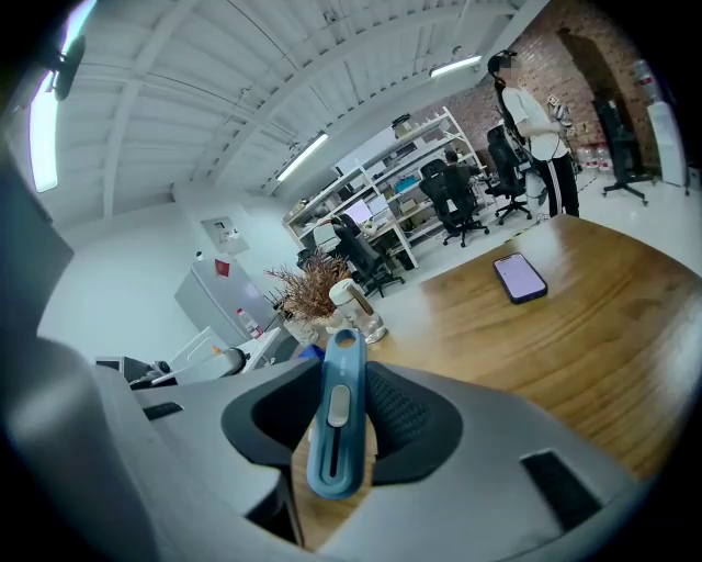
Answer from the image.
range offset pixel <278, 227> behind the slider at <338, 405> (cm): 295.6
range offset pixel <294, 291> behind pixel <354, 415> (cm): 34.6
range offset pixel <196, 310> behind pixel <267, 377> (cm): 104.6
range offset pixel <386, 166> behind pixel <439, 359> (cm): 253.6
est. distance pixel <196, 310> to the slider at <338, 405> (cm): 166.4
